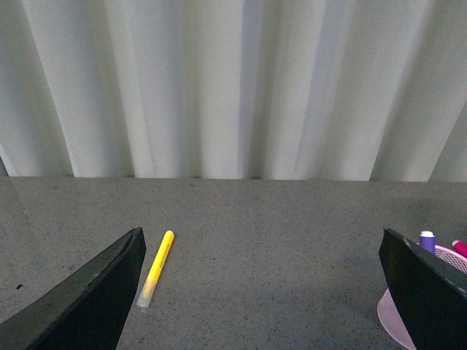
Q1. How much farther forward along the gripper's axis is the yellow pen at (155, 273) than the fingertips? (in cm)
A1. 20.9

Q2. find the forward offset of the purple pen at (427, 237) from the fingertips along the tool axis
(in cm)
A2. 18.1

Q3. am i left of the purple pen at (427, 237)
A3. yes

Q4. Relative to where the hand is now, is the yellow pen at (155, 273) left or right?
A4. left

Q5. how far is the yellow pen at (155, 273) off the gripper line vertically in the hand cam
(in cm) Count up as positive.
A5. -24.7

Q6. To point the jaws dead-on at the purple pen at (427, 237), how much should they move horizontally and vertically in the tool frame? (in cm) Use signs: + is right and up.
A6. 21.8, -15.9

